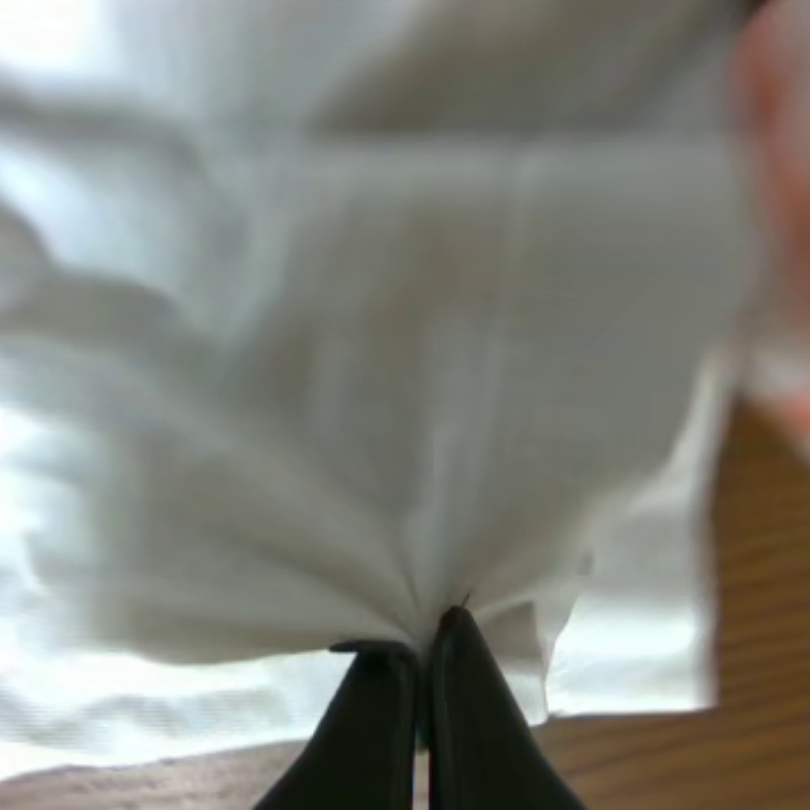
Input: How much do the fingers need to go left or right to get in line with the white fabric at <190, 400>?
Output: 4 cm left
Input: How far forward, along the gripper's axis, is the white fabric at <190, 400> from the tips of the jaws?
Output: 3 cm
